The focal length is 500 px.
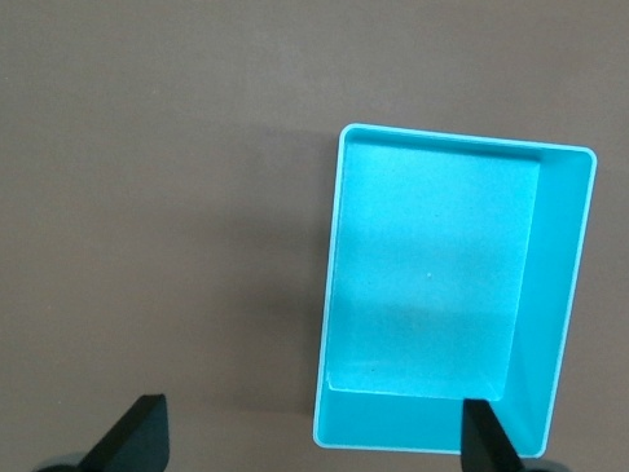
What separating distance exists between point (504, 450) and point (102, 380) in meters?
0.58

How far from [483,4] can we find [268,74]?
24.3 cm

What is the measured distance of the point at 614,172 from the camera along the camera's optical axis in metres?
0.55

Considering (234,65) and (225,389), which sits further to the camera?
(225,389)

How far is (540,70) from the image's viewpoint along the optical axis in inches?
20.84

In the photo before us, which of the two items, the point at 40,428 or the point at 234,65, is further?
the point at 40,428

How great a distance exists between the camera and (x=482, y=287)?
0.57m

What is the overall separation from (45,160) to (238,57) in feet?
0.78

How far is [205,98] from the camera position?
1.788ft

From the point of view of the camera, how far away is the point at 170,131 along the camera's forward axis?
0.55m

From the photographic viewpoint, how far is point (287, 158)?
0.55m

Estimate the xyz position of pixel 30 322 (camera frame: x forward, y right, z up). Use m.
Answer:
(0.593, -0.322, -0.099)

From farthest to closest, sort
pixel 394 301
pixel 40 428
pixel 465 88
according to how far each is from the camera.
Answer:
pixel 40 428 > pixel 394 301 > pixel 465 88

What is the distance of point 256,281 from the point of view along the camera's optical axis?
57.8cm

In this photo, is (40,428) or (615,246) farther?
(40,428)

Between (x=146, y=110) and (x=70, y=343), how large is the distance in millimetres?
281

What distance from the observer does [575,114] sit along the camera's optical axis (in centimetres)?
53.6

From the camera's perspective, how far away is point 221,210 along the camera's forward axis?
1.855ft

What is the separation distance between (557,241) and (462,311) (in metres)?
0.14

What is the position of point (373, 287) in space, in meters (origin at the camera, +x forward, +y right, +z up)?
(0.575, 0.068, -0.059)

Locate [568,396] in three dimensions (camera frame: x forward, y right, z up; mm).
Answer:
(594, 313, -198)

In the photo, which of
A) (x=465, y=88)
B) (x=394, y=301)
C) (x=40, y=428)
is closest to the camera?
(x=465, y=88)

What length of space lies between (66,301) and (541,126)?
571mm
